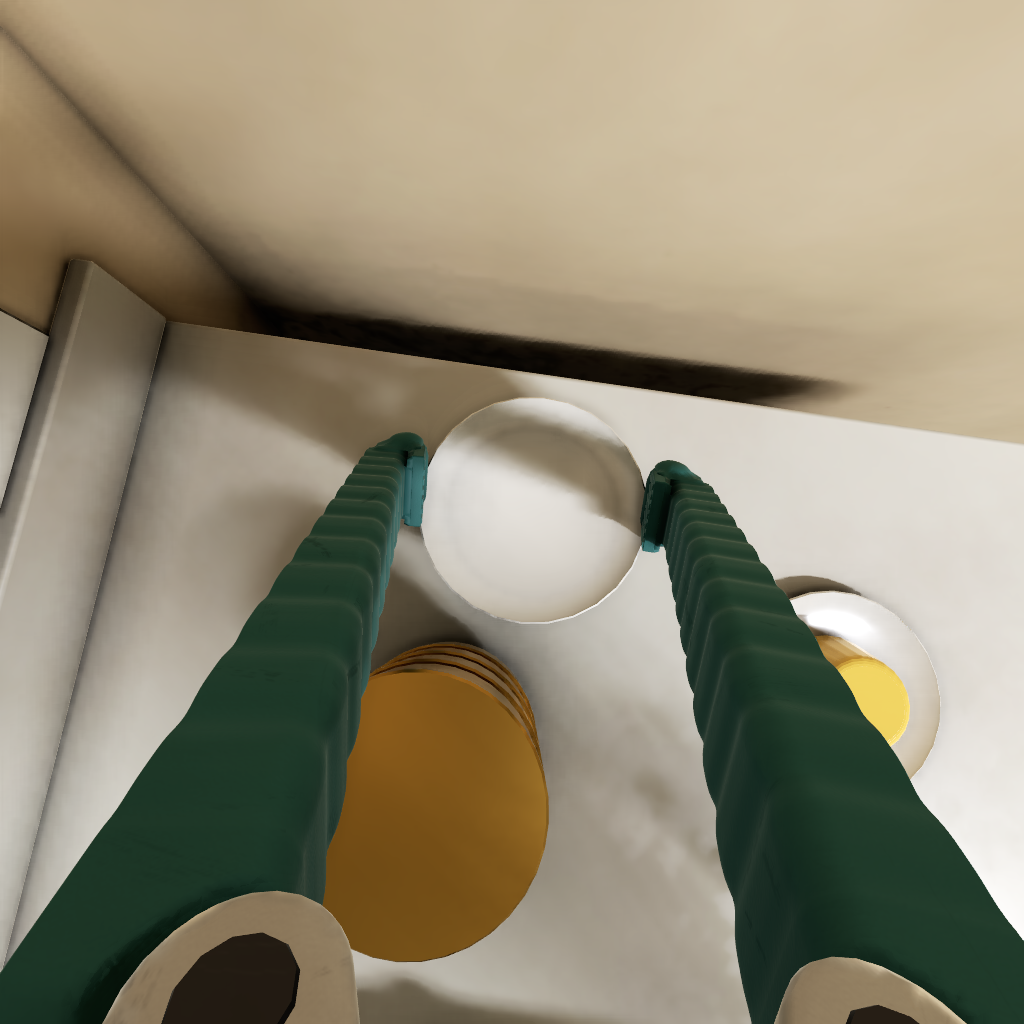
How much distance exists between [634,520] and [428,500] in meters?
0.120

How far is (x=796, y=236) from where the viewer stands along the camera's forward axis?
319 mm

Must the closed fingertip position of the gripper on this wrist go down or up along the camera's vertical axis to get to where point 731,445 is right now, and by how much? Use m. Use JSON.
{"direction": "up", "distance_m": 0.034}

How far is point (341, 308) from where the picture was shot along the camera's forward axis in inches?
19.62

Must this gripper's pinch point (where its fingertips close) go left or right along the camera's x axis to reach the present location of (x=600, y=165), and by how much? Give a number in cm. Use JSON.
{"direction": "right", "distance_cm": 3.5}

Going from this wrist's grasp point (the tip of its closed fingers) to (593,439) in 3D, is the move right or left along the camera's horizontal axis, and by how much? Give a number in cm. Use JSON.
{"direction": "right", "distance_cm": 3.5}

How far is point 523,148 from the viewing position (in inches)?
11.21

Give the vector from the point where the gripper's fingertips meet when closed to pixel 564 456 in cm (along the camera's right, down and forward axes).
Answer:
(1.8, -2.0, 1.2)

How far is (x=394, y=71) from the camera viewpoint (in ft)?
0.825

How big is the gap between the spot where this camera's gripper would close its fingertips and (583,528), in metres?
0.037

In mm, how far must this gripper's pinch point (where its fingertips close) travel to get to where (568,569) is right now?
51

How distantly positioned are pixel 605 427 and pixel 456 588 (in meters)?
0.127

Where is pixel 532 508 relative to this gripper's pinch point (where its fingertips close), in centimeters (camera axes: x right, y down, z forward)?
(-0.1, 1.1, 0.7)

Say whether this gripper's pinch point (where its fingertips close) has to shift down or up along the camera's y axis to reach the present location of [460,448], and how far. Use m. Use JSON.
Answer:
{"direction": "up", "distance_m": 0.024}

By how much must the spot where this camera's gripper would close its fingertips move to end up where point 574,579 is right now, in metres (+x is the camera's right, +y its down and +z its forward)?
(0.023, 0.053, 0.002)

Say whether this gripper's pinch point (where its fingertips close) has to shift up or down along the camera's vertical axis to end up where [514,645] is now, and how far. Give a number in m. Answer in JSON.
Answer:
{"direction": "down", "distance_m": 0.103}

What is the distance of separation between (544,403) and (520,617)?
12.5 centimetres

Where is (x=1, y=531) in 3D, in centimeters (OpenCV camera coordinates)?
(-28.2, 1.1, 29.0)

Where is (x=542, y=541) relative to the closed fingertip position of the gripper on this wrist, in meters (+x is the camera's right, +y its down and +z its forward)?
(0.005, 0.031, 0.005)

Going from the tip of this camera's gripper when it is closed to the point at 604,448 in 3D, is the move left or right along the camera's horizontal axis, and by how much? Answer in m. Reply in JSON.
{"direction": "right", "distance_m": 0.042}
